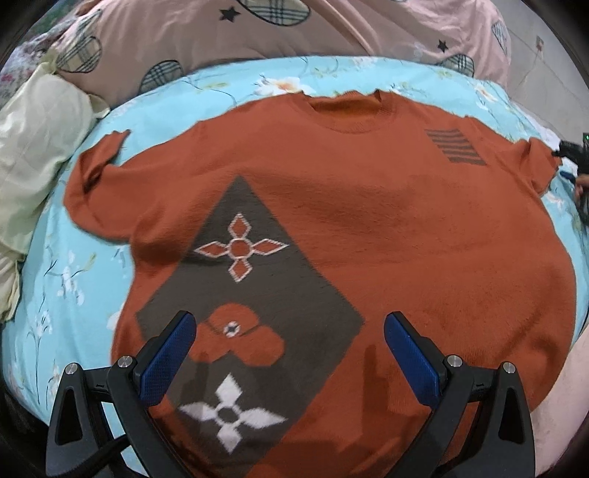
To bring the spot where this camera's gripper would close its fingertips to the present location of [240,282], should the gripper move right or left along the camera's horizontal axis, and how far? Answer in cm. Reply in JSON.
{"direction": "left", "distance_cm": 3.7}

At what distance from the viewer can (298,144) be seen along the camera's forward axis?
0.23 m

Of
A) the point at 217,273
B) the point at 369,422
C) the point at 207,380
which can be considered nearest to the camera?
the point at 369,422

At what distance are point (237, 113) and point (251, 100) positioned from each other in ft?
0.18

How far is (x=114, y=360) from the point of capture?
0.12 m

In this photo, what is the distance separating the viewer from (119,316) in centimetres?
15.5

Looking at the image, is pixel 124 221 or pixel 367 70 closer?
pixel 124 221

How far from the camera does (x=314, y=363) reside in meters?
0.13

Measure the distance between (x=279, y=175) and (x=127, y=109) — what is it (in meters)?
0.47

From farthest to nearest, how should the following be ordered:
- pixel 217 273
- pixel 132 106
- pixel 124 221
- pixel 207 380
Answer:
pixel 132 106
pixel 124 221
pixel 217 273
pixel 207 380

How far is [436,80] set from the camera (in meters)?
0.34

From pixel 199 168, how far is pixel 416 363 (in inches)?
10.31

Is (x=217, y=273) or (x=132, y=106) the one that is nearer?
(x=217, y=273)

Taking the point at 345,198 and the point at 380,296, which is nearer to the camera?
the point at 380,296

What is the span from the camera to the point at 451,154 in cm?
22.1

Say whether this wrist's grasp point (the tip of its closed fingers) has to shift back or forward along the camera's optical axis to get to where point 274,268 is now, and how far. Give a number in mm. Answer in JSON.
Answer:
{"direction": "forward", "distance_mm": 40}

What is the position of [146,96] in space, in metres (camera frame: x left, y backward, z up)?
(0.335, -0.364, 0.354)

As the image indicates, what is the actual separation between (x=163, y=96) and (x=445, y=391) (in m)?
0.58

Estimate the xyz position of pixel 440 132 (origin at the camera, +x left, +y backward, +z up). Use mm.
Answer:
(-222, -249, 170)

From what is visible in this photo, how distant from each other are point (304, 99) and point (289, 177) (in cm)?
21.5

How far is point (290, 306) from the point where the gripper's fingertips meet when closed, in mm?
24

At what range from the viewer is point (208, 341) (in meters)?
0.14

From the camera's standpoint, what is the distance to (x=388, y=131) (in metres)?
0.26

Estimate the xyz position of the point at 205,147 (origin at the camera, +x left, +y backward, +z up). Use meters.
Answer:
(0.108, -0.258, 0.128)

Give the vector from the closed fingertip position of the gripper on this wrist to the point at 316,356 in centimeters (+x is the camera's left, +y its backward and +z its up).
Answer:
(-1.7, -0.3, -3.5)

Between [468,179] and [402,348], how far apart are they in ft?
0.75

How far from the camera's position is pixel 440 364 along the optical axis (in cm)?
6.1
